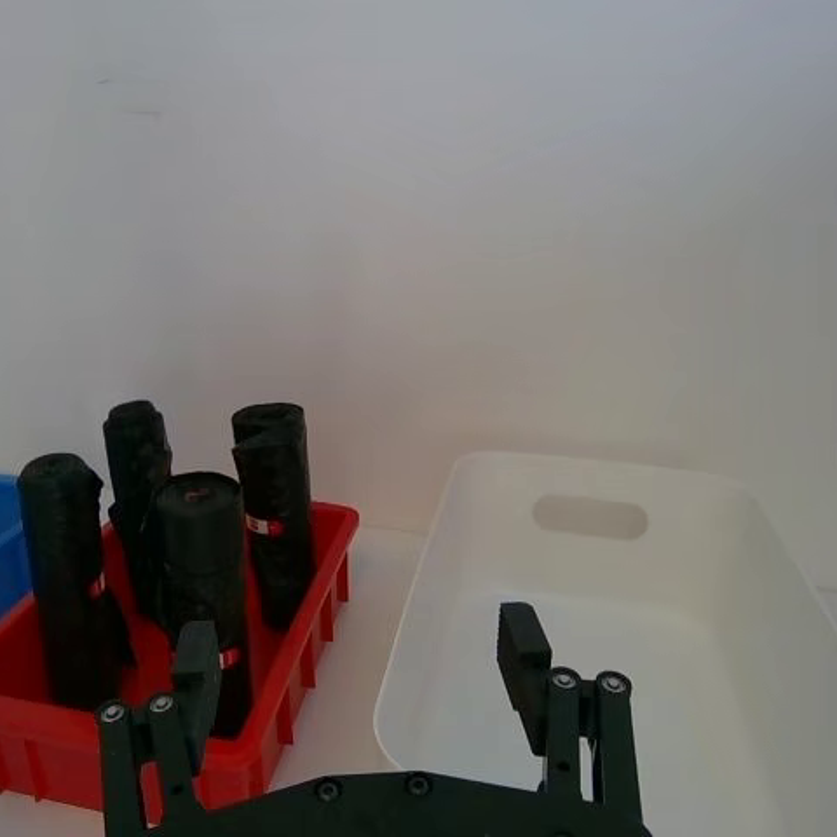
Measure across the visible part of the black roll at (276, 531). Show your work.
Real size ~ 15.7 cm
Edges: (267, 405), (283, 628)
Apparent size = sqrt((283 - 267)**2 + (628 - 405)**2) = 224 px
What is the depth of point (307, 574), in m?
0.471
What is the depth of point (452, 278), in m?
0.524
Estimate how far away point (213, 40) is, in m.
0.508
